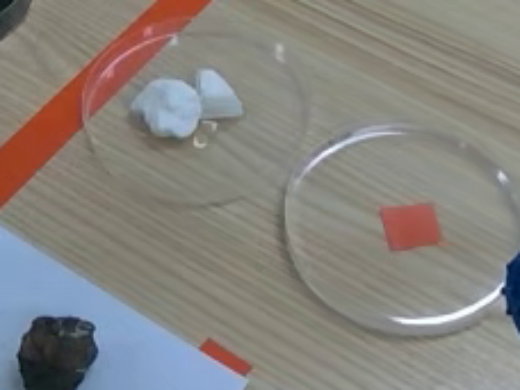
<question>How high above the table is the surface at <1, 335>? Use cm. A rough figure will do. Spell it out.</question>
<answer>Zero centimetres</answer>
